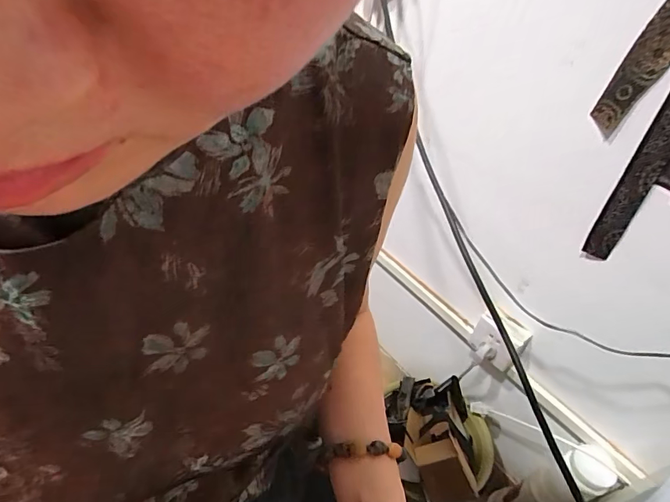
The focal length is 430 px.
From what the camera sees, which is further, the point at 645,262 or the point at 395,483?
the point at 645,262

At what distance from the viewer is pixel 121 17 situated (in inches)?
3.50

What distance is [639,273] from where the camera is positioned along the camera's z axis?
721 millimetres

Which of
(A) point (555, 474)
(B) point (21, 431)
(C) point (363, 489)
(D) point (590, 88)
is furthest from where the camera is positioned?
(A) point (555, 474)

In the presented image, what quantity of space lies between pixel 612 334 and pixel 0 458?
0.923 m

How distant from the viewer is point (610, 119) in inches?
22.95

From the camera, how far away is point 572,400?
767 millimetres

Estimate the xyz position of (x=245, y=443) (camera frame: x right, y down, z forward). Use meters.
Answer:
(-0.059, 0.127, 0.270)

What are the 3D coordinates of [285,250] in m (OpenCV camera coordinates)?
(-0.028, 0.001, 0.241)

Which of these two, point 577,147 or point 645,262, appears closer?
point 577,147

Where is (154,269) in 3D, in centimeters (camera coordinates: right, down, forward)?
(-8.0, 0.9, 18.8)

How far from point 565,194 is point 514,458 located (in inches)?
23.59

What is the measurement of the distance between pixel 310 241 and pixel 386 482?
24.0 cm

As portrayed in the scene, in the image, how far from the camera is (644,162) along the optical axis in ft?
1.889

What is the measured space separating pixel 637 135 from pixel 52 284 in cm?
64.9

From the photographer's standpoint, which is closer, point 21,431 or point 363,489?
point 21,431

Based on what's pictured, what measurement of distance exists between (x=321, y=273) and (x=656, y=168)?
0.520 meters

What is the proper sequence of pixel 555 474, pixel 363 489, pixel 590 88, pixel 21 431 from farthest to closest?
pixel 555 474, pixel 590 88, pixel 363 489, pixel 21 431

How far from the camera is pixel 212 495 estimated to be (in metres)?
0.319

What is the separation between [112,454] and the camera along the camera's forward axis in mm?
214

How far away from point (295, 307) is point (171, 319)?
0.253ft

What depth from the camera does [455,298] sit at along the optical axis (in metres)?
0.918

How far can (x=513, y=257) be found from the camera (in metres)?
0.730
